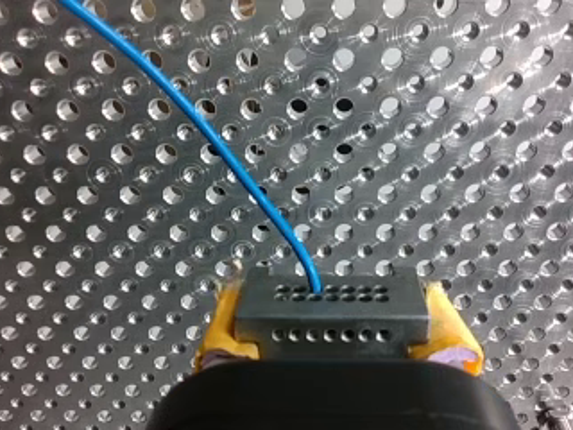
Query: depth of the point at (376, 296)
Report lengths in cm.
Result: 11.7 cm
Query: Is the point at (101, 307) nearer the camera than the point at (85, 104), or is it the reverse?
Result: the point at (85, 104)
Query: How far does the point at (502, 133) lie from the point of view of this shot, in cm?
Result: 23.1 cm
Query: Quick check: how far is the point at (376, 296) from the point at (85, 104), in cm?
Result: 17.8 cm
